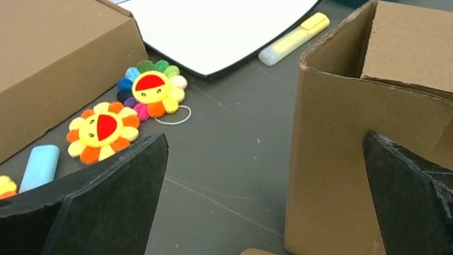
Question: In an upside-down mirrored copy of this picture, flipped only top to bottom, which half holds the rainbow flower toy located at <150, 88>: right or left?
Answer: left

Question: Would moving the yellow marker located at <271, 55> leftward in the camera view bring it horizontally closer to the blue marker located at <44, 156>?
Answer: yes

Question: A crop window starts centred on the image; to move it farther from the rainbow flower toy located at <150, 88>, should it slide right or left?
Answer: right

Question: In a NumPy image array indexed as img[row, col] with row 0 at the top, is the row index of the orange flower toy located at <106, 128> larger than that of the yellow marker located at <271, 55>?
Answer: yes

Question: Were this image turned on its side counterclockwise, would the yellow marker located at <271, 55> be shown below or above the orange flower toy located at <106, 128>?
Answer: above

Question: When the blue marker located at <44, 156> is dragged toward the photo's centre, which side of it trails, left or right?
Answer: left

